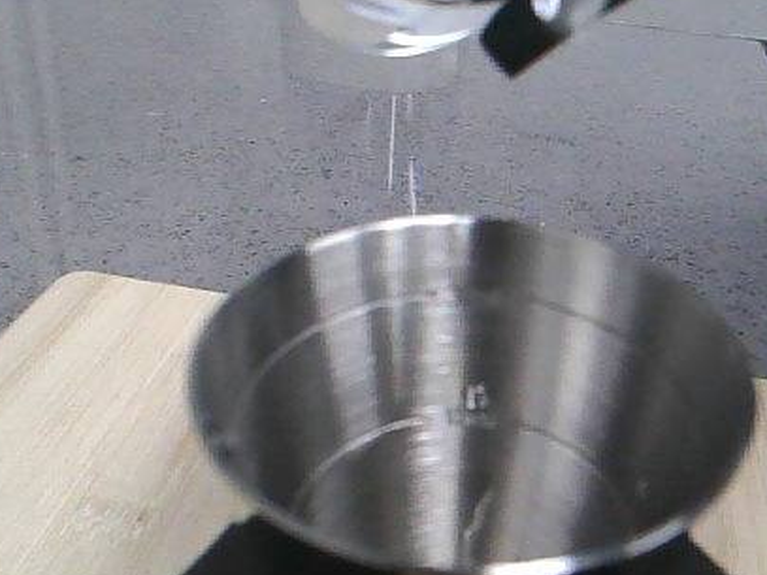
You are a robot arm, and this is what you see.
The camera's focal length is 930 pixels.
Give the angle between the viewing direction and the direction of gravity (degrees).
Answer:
57
